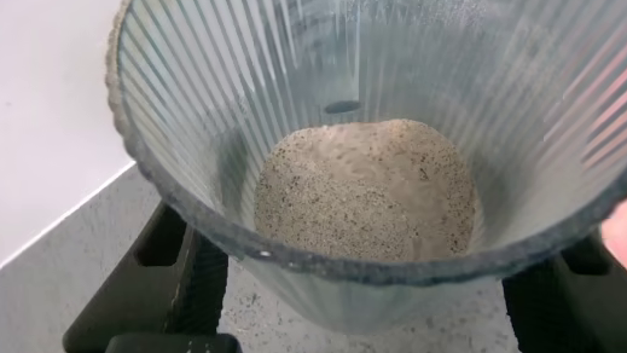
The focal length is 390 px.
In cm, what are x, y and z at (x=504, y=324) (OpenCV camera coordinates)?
(12.0, 9.3, 24.4)

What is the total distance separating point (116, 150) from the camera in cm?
47.9

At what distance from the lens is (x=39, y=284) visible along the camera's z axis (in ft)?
1.707

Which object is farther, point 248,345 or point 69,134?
point 69,134

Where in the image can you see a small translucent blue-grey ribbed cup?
[392,129]

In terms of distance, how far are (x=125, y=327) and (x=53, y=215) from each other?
0.566 meters

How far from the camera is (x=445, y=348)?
0.257 metres

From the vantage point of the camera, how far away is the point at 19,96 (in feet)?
1.269

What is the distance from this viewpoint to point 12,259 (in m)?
0.576

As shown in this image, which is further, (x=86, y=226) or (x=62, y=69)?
(x=86, y=226)

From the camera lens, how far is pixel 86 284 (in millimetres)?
470

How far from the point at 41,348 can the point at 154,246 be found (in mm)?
517

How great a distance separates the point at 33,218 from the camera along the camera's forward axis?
1.729ft

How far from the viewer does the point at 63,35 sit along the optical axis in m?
0.354

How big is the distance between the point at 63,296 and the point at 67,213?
4.50 inches

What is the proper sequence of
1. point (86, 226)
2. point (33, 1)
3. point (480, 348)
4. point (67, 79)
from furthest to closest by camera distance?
point (86, 226), point (67, 79), point (33, 1), point (480, 348)

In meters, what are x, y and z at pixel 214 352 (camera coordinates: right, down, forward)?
(-0.015, 0.027, 0.061)
